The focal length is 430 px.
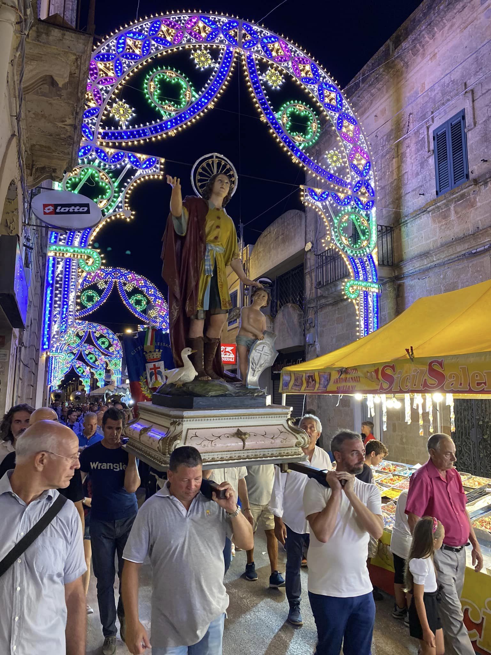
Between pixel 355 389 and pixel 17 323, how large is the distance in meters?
4.65

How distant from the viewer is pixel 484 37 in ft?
26.8

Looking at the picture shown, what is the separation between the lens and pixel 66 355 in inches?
938

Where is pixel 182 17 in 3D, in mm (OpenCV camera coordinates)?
(-1020, -5011, 6941)

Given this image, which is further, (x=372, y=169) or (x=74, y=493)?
(x=372, y=169)

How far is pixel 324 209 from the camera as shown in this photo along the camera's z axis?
9188mm

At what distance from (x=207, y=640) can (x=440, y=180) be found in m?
9.56

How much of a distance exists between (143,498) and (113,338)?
17.6 metres

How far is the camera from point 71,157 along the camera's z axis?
20.7ft

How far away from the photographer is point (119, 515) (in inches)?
150

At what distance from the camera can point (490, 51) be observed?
26.3 feet

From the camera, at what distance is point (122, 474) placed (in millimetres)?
3887

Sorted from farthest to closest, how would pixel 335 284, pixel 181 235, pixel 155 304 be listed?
pixel 155 304 > pixel 335 284 > pixel 181 235

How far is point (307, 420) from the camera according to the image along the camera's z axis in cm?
474

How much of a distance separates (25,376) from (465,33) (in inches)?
499

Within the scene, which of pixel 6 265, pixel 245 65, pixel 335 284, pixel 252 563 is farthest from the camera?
pixel 335 284

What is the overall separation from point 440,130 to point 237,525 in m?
9.71

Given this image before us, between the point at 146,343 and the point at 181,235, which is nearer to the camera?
the point at 181,235

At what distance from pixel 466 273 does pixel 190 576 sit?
8092 millimetres

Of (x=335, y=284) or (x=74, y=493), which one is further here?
(x=335, y=284)

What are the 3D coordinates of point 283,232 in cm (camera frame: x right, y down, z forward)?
(147, -369, 1672)

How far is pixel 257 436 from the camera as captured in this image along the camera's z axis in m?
2.54

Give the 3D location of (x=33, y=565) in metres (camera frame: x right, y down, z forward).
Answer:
(-0.88, 0.99, 1.78)
